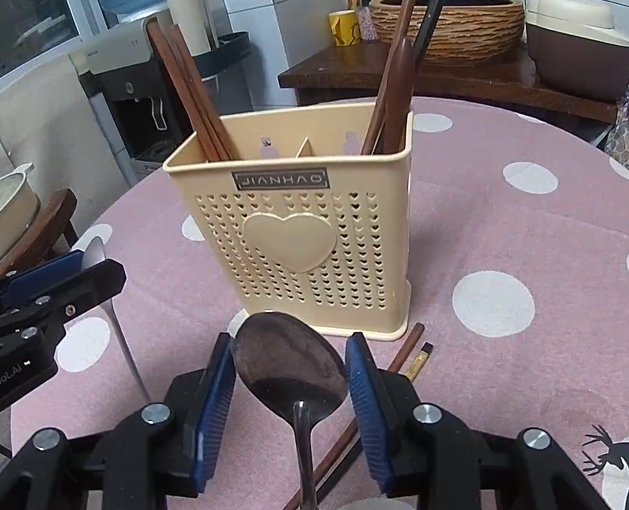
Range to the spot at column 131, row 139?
Roughly 100.7 centimeters

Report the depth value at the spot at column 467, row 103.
Roughly 55.7 centimeters

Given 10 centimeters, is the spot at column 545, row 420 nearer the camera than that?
No

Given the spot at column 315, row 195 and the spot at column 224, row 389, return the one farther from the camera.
The spot at column 315, row 195

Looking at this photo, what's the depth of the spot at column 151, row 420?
Roughly 7.2 centimeters

